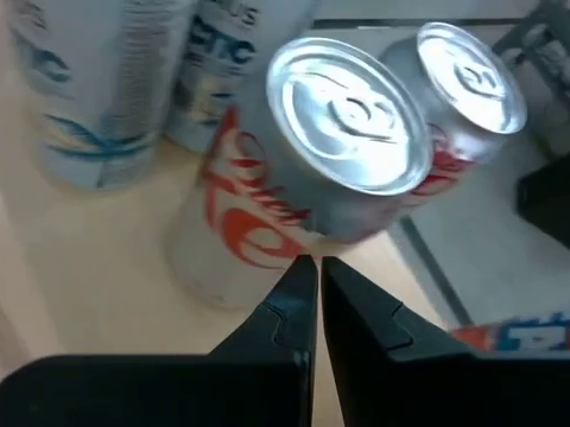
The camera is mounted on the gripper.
Question: Tell me how far into the scene the point at (21, 300) sits, measured from the camera. Roughly is fine.
Answer: 284 mm

Question: Estimate the camera's range to the point at (163, 278). Roughly is fine.
Answer: 189 mm

Question: Camera-to-point at (253, 276) range? Roughly is fine.
Answer: 153 mm

Question: What depth would a depth sensor at the camera report for the point at (567, 203)? Roughly is fine.
Answer: 1849 mm

Question: The point at (555, 259) is how far from the camera? Roughly is fine.
Answer: 1997 mm

Question: What distance separates the point at (115, 125) from the camera? Roughly is fine.
Answer: 146 mm

Question: camera to the point at (289, 293) distance pls
Roughly is fine.
Answer: 80 mm

Question: how far is it the point at (253, 276) to the point at (555, 259)
Roughly is fine.
Answer: 2345 mm

